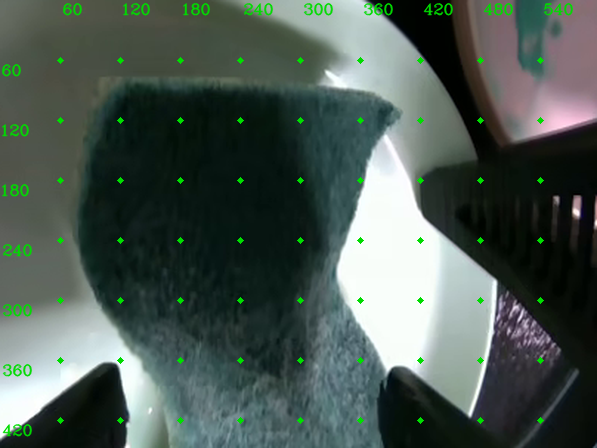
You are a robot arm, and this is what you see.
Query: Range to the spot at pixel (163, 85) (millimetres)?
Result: 80mm
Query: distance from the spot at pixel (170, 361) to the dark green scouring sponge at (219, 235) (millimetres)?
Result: 28mm
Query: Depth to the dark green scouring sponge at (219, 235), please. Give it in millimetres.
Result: 89mm
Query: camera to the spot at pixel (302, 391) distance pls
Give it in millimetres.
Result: 102mm
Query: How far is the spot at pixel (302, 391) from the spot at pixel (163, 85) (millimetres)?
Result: 67mm
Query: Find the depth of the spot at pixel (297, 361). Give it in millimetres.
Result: 100mm
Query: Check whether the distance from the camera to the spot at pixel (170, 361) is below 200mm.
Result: yes
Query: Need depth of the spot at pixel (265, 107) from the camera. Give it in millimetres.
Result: 88mm
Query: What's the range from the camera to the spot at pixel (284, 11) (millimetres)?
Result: 107mm
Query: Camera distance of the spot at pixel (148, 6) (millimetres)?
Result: 95mm
